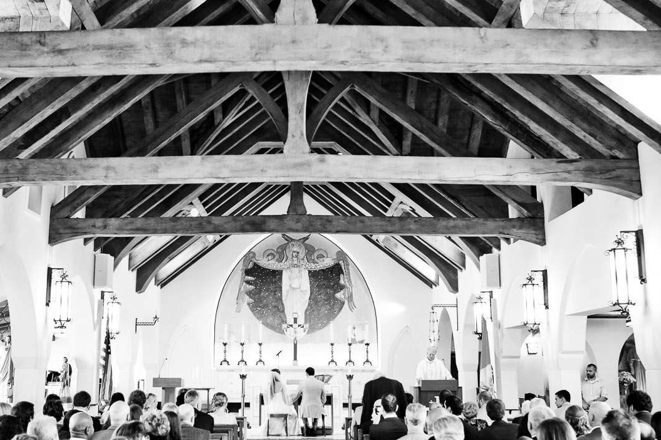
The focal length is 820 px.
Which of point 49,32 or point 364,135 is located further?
point 364,135

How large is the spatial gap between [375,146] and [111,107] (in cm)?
551

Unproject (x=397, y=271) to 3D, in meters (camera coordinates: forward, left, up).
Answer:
(21.09, -1.70, -1.30)

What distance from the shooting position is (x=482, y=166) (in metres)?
9.46

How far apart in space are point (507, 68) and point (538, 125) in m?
3.64

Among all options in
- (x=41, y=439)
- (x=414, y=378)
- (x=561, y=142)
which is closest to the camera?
(x=41, y=439)

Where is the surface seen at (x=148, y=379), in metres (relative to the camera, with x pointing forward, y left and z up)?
(19.83, 4.46, -3.90)

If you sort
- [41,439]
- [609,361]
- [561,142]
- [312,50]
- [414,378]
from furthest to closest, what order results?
1. [414,378]
2. [609,361]
3. [561,142]
4. [312,50]
5. [41,439]

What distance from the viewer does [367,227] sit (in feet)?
40.8

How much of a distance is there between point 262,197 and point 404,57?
13.6 meters

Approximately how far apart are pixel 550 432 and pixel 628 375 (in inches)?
549

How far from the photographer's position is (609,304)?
10667mm

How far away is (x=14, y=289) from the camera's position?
11.2m

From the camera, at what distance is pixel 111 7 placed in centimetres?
779

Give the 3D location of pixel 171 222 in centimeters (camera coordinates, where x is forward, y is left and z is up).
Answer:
(1221, 238, -3)

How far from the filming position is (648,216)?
29.5 feet

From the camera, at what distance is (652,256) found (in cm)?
889

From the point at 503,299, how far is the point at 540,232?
8.31 ft

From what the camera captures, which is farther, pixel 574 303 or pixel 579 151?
pixel 574 303

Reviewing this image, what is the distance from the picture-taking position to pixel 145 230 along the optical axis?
12114mm

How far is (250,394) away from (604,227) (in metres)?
12.1

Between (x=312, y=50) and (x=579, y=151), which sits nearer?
(x=312, y=50)

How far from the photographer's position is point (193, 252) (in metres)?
20.3
